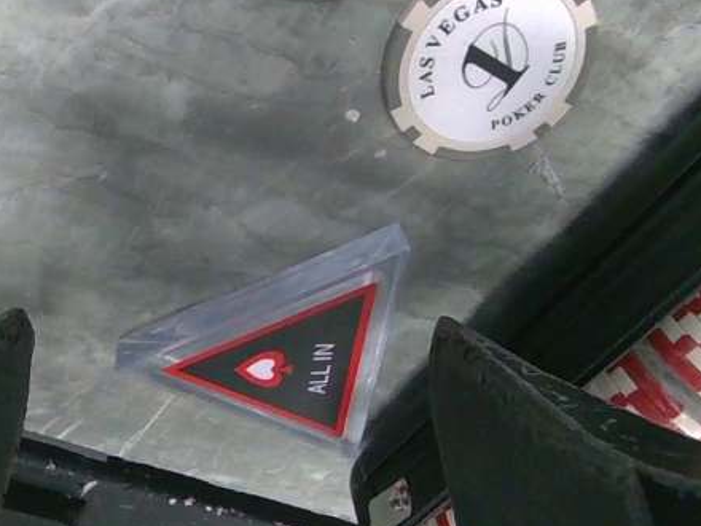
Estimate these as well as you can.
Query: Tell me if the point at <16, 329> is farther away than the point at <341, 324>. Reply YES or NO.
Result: NO
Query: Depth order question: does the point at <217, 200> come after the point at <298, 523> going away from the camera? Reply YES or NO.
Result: NO
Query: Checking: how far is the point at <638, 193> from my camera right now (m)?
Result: 0.147
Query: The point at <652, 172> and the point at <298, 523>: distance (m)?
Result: 0.149
